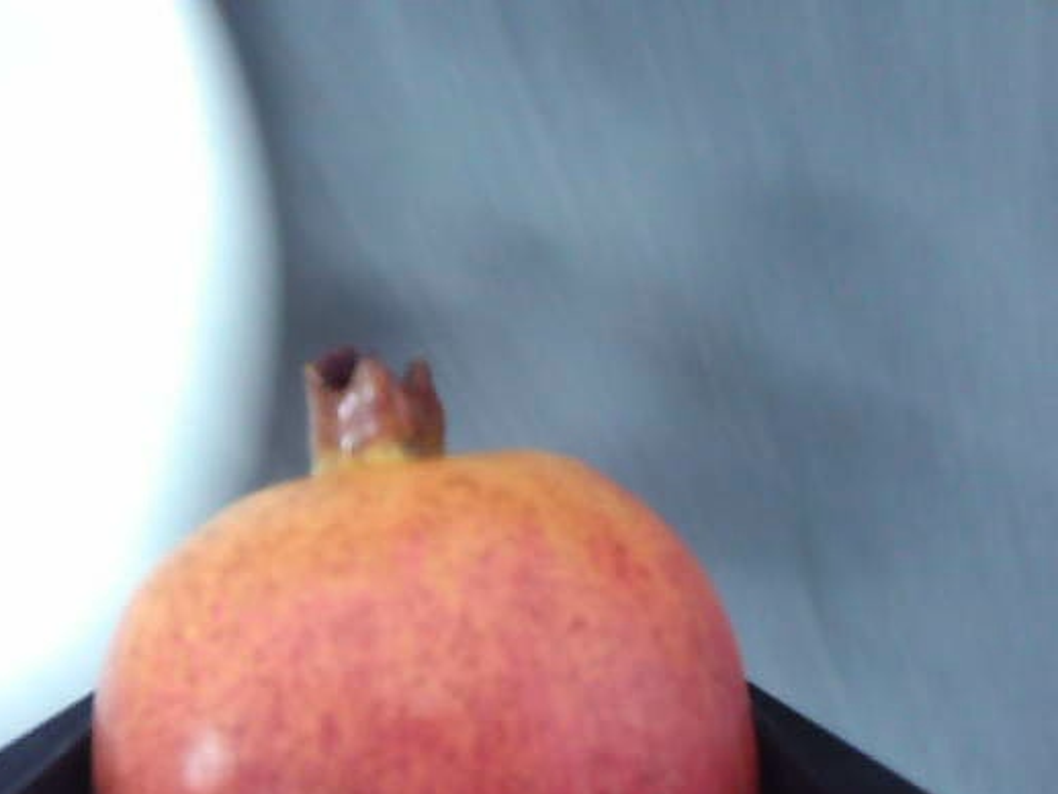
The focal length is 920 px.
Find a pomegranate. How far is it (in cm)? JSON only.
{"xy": [424, 731], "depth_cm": 7.8}
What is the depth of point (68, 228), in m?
0.18
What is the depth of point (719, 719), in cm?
9.1
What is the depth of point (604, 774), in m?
0.08
